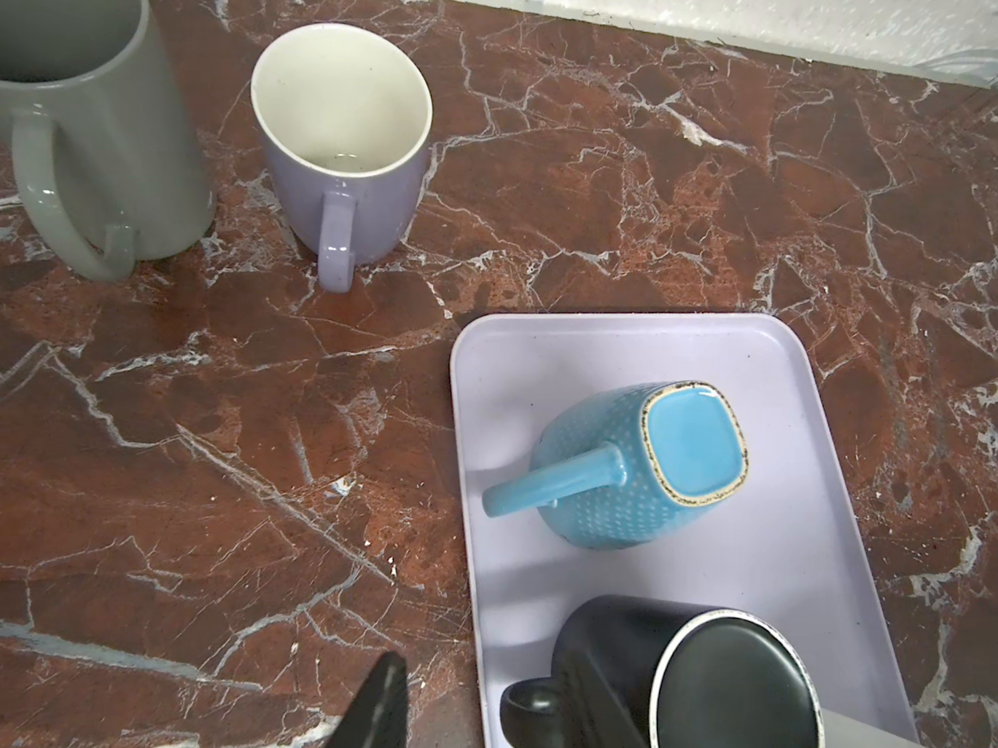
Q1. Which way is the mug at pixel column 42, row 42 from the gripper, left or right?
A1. left

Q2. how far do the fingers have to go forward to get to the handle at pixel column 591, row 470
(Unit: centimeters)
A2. 12.1 cm

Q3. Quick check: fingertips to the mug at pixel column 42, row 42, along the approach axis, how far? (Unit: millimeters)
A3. 218 mm

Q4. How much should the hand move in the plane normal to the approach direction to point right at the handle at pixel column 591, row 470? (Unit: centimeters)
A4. right by 5.0 cm, then down by 3.7 cm

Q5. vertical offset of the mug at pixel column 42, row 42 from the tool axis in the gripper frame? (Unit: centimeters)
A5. up by 12.5 cm

